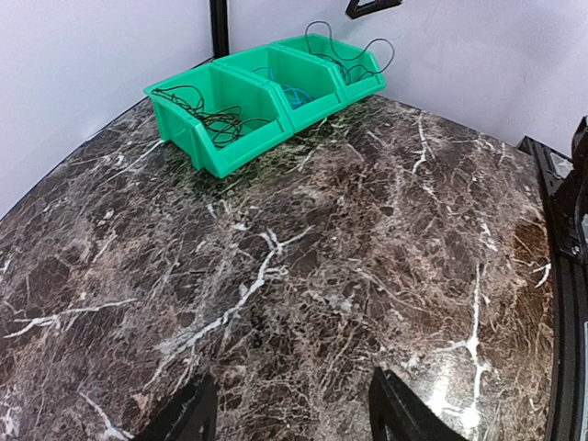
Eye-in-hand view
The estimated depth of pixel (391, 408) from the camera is 68 mm.
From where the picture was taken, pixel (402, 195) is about 372 mm away.
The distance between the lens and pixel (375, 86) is 496 mm.
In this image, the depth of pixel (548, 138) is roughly 482 mm.
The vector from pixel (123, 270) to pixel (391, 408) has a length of 295 mm.
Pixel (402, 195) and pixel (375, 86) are 235 mm apart.
